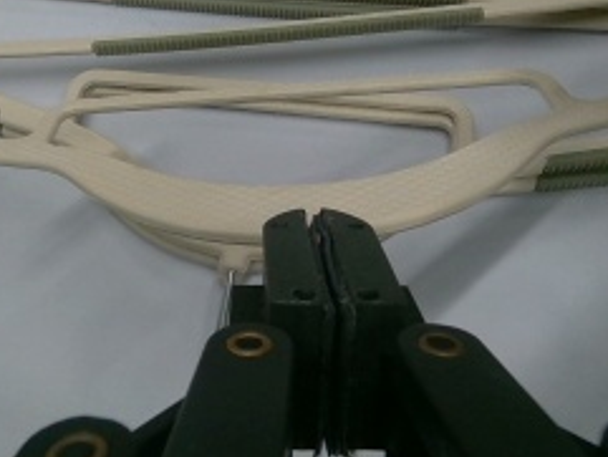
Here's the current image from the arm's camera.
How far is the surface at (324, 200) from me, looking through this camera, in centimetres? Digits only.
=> 11.9
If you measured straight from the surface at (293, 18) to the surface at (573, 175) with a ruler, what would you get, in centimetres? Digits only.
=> 12.4
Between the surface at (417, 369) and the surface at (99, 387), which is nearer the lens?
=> surface at (417, 369)
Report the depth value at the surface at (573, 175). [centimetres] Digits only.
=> 19.7
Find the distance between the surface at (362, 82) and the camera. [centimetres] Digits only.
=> 21.5
